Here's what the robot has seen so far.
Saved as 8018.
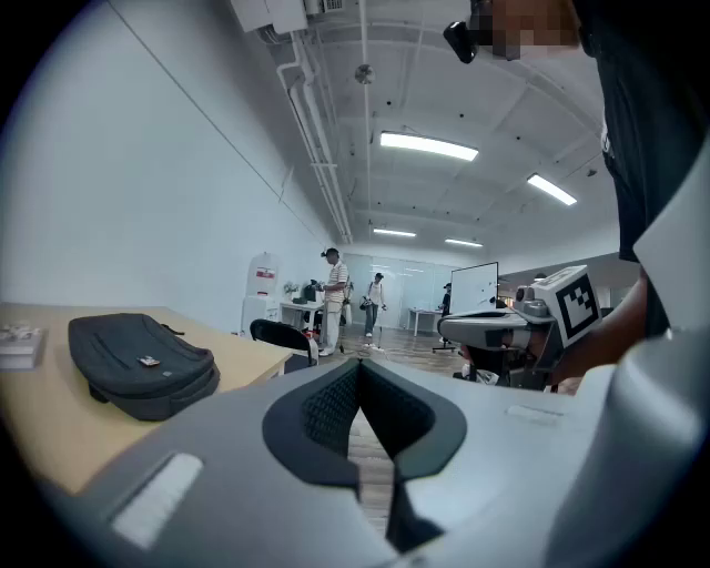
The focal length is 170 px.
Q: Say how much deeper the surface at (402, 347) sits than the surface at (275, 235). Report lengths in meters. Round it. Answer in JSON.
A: {"estimate_m": 1.2}
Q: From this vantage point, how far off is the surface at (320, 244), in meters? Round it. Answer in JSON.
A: {"estimate_m": 3.6}
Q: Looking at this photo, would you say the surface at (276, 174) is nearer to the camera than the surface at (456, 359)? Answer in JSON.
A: {"estimate": true}
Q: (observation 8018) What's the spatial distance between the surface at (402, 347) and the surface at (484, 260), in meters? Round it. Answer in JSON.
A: {"estimate_m": 3.7}
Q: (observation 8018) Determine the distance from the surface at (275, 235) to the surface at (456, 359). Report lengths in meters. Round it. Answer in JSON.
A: {"estimate_m": 3.6}
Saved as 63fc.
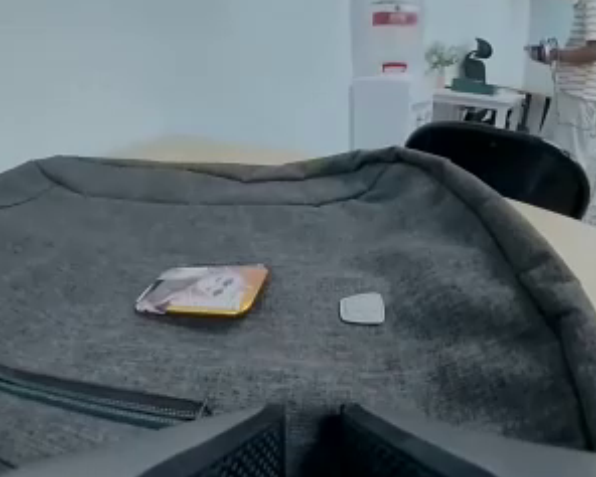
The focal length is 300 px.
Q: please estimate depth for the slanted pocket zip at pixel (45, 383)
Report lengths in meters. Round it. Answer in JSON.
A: {"estimate_m": 0.1}
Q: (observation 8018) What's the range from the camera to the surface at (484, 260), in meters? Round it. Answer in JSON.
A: {"estimate_m": 4.3}
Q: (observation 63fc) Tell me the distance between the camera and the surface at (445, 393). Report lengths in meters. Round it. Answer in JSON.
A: {"estimate_m": 0.1}
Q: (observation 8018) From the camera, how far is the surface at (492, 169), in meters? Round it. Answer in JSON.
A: {"estimate_m": 2.1}
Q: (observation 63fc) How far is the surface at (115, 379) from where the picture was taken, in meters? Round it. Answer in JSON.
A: {"estimate_m": 0.1}
